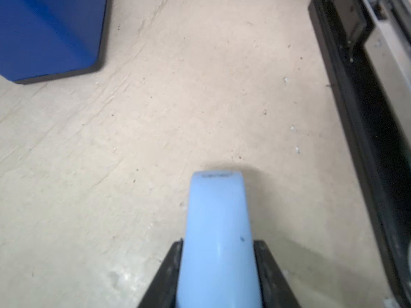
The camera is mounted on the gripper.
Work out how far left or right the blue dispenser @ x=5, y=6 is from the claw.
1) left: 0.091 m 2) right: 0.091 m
1) left: 0.091 m
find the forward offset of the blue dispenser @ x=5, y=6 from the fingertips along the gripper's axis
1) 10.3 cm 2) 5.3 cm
2) 5.3 cm
